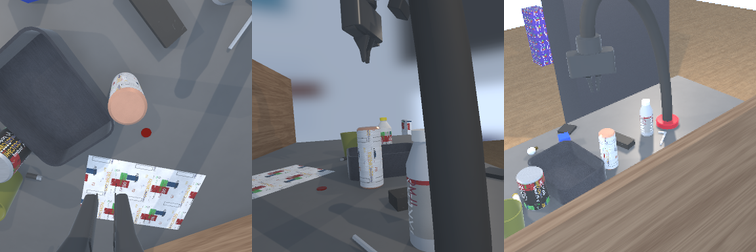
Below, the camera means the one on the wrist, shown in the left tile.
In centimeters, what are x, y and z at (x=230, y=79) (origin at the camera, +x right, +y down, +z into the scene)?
(20.5, -9.2, 36.2)

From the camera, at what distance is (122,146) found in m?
0.421

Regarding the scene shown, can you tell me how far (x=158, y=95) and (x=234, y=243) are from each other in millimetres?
448

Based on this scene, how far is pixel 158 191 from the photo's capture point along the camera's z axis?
48.1 centimetres

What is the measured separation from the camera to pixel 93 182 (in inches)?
18.26

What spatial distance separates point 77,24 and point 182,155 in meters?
0.351

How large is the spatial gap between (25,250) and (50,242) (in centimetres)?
9.6

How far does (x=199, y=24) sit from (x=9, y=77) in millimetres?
364

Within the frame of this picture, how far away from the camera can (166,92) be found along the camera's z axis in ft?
1.213

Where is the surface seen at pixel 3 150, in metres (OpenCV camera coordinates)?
(-0.209, 0.042, 0.303)

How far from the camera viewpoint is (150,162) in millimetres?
442

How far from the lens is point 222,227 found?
534 millimetres

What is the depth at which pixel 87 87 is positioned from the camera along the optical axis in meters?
0.300

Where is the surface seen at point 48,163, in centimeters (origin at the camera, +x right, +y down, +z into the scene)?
(-15.8, 7.5, 36.2)

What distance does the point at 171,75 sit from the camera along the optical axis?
1.168 feet

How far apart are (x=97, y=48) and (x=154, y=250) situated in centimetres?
60.0

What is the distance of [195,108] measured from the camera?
386mm
